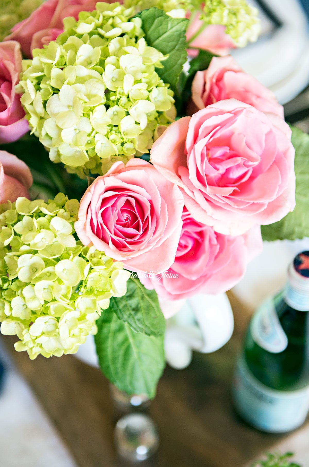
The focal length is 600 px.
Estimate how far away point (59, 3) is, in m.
0.440
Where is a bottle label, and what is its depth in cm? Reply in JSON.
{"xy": [269, 328], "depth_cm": 59.0}
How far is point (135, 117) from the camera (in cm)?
39.3
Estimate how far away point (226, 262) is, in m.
0.435
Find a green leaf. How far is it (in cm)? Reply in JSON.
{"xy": [129, 356], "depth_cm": 49.7}
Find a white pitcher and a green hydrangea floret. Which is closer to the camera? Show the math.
White pitcher: pixel (186, 328), depth ~ 56.3 cm
Green hydrangea floret: pixel (96, 92), depth ~ 38.4 cm
Comparison: 38.4 < 56.3
Answer: green hydrangea floret
